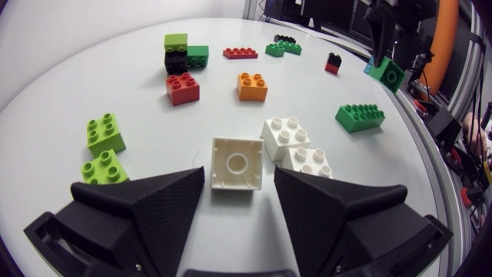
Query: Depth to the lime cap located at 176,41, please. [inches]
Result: ~7.9 in.
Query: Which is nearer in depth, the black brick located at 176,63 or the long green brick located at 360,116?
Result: The long green brick.
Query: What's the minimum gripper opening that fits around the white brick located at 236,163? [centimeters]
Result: ~3.1 cm.
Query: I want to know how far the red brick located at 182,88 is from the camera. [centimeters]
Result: ~17.2 cm.
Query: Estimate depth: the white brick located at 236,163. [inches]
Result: ~4.1 in.
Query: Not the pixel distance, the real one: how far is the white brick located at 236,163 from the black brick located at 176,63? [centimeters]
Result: ~17.3 cm.
